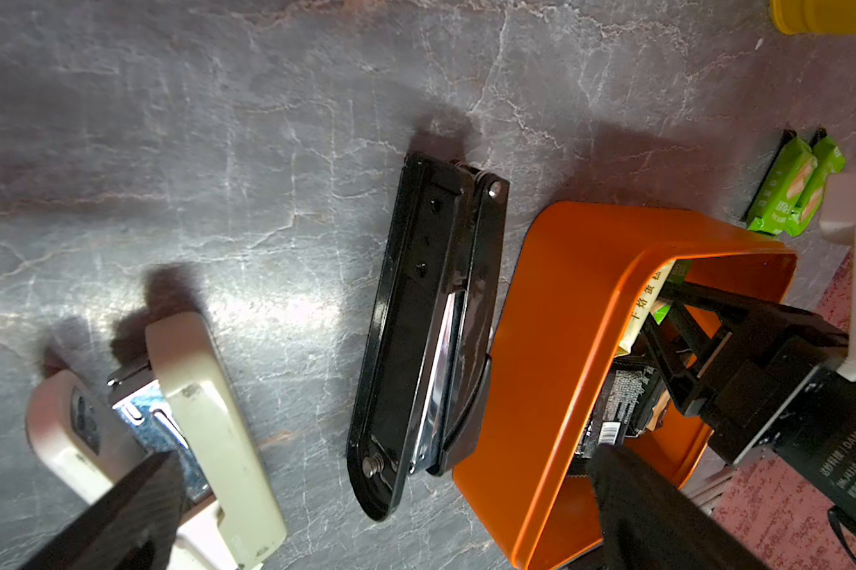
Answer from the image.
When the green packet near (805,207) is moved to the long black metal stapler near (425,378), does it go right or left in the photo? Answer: left
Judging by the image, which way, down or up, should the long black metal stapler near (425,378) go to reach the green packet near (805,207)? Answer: up
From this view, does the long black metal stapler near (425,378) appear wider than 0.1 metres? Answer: no
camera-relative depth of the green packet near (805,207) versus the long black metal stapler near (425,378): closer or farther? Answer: farther
